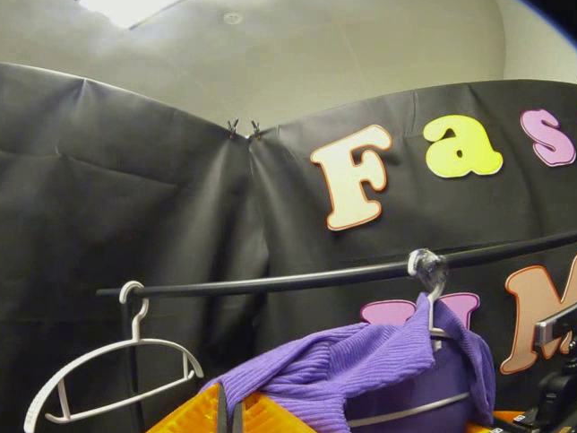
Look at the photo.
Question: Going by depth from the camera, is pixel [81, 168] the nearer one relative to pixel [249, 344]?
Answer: Yes.

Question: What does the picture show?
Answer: A purple ribbed garment and an empty white hanger hang on a black rail in front of a black backdrop with colorful letters, with orange parts at the bottom edge.

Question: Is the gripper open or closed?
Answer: I can't tell for sure from this view whether the gripper is open or closed.

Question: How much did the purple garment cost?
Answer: The photo can't tell me its price.

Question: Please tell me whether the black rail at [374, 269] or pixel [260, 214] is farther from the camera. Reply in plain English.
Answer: Looks like pixel [260, 214].

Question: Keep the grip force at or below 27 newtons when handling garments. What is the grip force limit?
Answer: The grip force limit is 27 newtons.

